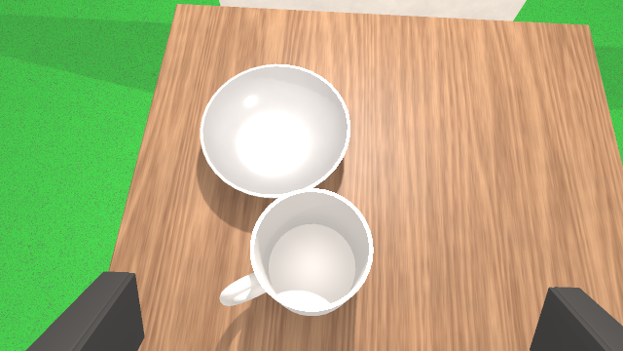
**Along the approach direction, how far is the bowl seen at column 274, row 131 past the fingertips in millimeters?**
340

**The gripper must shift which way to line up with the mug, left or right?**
left

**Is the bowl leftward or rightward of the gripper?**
left

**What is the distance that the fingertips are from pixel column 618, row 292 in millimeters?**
402

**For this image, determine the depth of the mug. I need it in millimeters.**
384

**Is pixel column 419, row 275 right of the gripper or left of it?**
right

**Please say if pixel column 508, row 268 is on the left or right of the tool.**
right

